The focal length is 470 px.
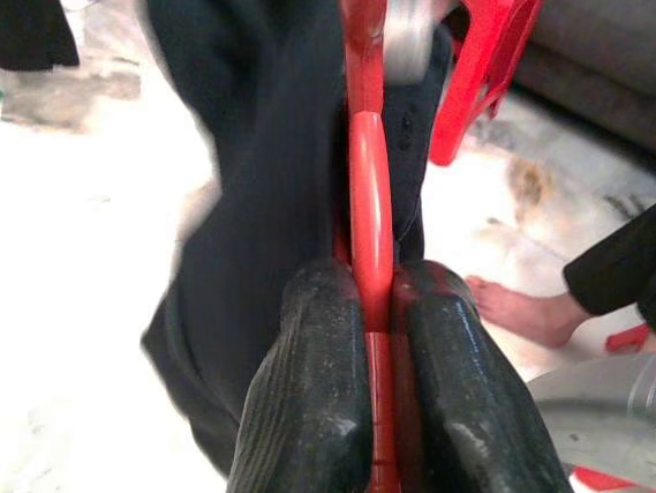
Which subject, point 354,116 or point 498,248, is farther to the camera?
point 498,248

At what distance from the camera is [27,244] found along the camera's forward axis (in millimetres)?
824

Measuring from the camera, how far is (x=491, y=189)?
1.11 m

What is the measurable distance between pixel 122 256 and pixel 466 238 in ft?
2.29

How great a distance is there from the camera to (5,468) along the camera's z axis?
644 millimetres

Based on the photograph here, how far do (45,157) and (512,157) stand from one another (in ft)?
3.53

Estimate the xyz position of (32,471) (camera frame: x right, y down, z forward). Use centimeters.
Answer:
(-41.0, 31.3, 64.6)

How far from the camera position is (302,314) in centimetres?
7.0

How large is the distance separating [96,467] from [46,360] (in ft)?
0.61

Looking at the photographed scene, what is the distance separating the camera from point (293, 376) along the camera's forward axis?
0.197 feet

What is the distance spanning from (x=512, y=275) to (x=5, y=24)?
43.15 inches

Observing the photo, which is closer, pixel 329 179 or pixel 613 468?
pixel 329 179

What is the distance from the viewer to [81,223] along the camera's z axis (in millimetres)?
860

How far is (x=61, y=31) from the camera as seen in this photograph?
91.2 centimetres

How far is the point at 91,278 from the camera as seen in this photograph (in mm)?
810

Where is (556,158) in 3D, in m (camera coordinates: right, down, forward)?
(0.613, -0.236, 1.229)
